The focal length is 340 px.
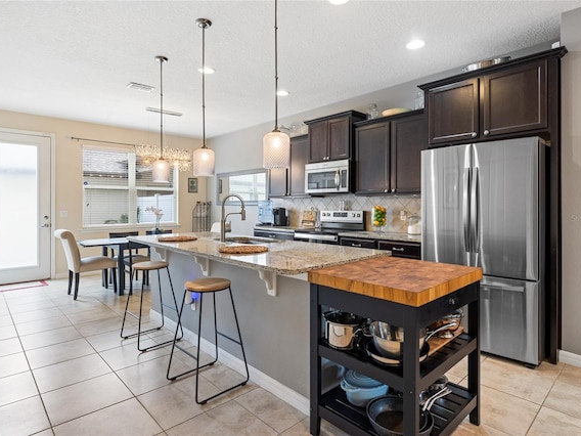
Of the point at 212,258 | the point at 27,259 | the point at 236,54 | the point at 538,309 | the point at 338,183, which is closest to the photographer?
the point at 212,258

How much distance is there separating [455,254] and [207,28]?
2961mm

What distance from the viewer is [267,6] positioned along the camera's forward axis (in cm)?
264

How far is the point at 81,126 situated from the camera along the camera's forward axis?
604cm

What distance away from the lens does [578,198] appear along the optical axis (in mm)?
2775

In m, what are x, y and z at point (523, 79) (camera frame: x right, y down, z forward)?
(1.93, -1.15, 2.89)

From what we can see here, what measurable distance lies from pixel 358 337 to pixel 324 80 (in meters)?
3.33

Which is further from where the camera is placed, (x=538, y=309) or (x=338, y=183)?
(x=338, y=183)

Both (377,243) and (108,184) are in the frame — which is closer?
(377,243)

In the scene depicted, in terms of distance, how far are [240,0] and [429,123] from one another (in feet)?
6.84

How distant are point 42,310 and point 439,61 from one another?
213 inches

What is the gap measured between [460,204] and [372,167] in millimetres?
1521

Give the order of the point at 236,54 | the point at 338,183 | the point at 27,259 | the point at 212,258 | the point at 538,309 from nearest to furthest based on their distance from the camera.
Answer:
the point at 212,258 → the point at 538,309 → the point at 236,54 → the point at 338,183 → the point at 27,259

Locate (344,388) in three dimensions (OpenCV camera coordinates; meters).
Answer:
(0.31, 0.98, 1.97)

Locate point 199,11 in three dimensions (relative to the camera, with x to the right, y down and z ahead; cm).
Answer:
(-72, -164, 270)

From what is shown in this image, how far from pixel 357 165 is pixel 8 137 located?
18.0 ft

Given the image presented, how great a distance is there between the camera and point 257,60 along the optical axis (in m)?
3.61

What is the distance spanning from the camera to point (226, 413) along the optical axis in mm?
2080

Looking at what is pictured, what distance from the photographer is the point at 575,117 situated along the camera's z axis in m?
2.78

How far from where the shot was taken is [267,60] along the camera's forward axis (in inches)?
142

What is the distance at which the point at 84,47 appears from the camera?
3.23 m

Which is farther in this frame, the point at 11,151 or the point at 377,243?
the point at 11,151

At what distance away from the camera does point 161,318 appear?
366 centimetres
